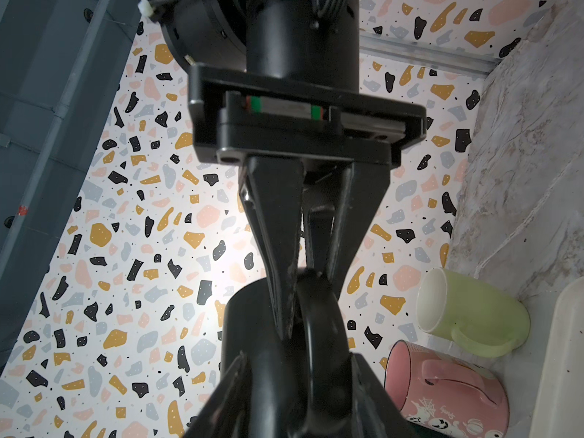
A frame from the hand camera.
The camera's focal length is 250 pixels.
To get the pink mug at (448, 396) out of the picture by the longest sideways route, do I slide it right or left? left
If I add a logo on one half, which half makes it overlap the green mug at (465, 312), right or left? right
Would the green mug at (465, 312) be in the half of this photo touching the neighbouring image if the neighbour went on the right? yes
